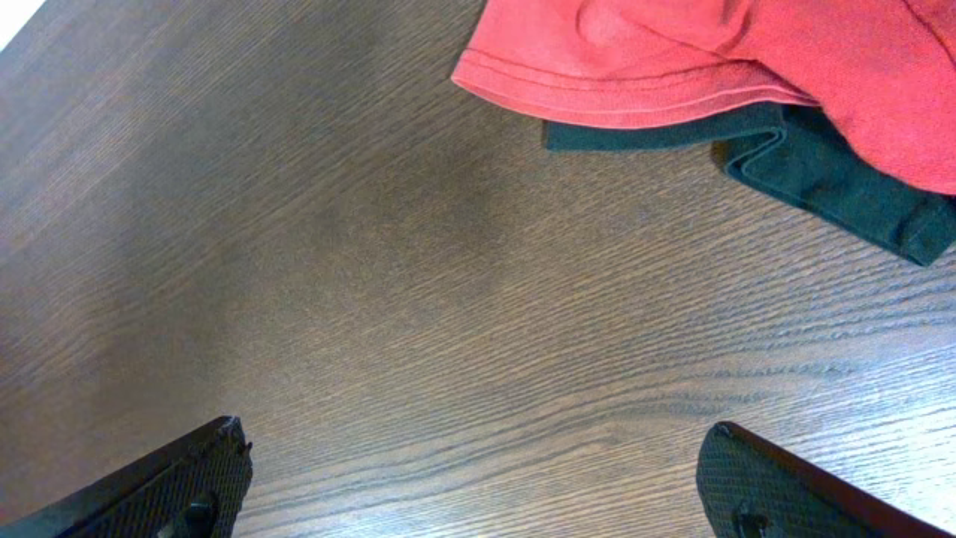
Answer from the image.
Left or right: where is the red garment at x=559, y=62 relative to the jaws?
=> right
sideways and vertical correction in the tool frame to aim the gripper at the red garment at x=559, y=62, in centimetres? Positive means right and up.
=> 3.7, 6.5
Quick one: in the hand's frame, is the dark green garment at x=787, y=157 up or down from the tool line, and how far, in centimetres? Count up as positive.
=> 3.2
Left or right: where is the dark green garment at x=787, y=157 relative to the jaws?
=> right
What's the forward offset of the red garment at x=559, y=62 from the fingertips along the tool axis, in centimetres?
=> 16.4
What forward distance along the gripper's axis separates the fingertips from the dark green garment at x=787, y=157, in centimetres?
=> 11.7
